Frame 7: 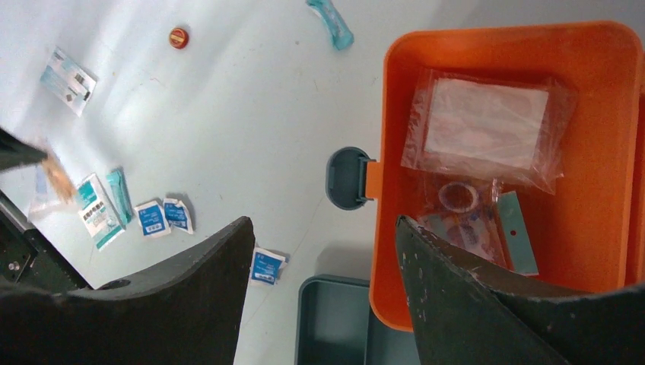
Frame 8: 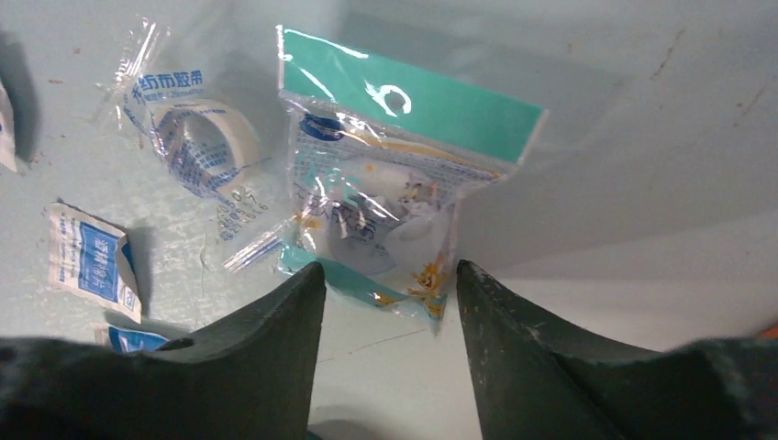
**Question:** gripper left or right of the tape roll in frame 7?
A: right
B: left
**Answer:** B

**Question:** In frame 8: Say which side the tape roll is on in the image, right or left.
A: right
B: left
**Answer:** B

